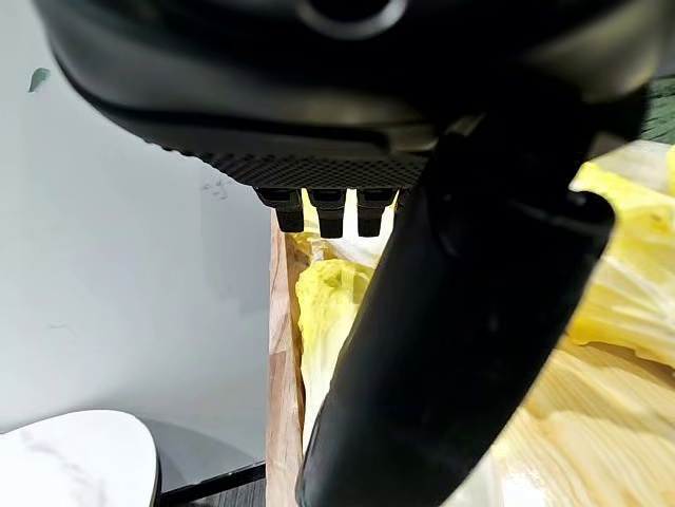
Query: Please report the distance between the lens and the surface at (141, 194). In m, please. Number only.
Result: 0.612
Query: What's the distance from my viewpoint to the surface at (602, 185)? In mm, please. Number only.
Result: 213
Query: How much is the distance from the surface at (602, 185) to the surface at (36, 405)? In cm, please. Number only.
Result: 107.4
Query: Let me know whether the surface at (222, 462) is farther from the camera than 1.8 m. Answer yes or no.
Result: No.
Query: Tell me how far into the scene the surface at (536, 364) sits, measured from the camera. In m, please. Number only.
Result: 0.043
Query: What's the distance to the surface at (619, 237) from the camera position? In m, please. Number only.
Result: 0.173
